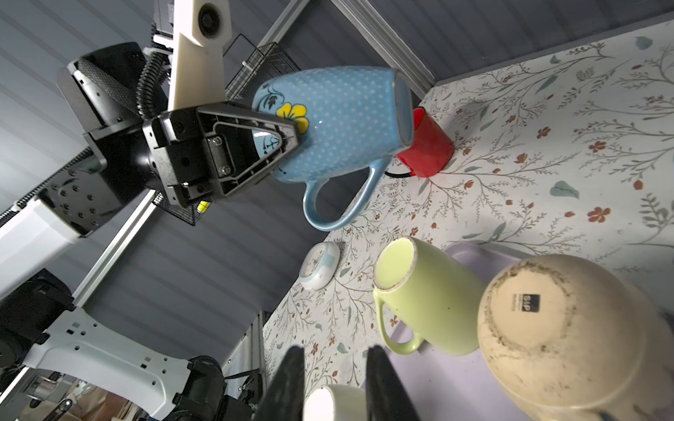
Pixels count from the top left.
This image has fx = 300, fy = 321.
What depth would a depth sensor at the camera report for the surface at (x=455, y=51)? Measure in millimeters. Roughly is fine. Answer in a sentence. In camera coordinates, the surface at (x=455, y=51) has a depth of 652 mm.
Where along the depth axis is the surface at (x=51, y=221), counting from the camera? Measure in millimeters. Roughly is fine. Answer in a sentence. Measured from the camera, the surface at (x=51, y=221) is 294 mm away.
Give me the depth of the surface at (x=582, y=159). Measure in millimeters. Roughly is fine. Answer in a sentence. From the viewpoint of this photo, the surface at (x=582, y=159) is 312 mm away.
dist the surface at (x=582, y=159) to the surface at (x=357, y=393)? Measure in millimeters. Roughly is fine. Answer in a sentence. The direct distance between the surface at (x=582, y=159) and the surface at (x=357, y=393) works out to 318 mm.
